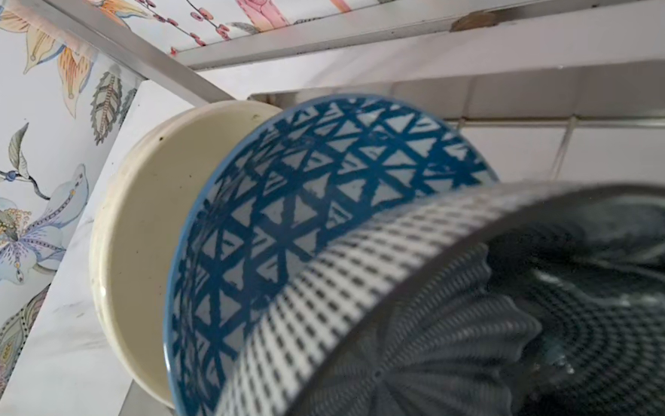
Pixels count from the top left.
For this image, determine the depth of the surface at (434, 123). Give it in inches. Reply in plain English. Looking through the camera, the surface at (434, 123) is about 6.3 inches away.
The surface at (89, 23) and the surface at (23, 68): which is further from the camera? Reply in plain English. Between the surface at (89, 23) and the surface at (23, 68), the one lying at greater depth is the surface at (23, 68).
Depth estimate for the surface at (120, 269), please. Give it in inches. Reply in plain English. In this image, the depth of the surface at (120, 269) is roughly 6.3 inches.
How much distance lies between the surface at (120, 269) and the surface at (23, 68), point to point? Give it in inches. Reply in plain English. Taking depth into account, the surface at (120, 269) and the surface at (23, 68) are 21.3 inches apart.
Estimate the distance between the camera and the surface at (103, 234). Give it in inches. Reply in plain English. Along the camera's viewing axis, the surface at (103, 234) is 6.3 inches out.
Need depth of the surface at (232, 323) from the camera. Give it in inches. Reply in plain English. From the viewpoint of this photo, the surface at (232, 323) is 5.4 inches away.
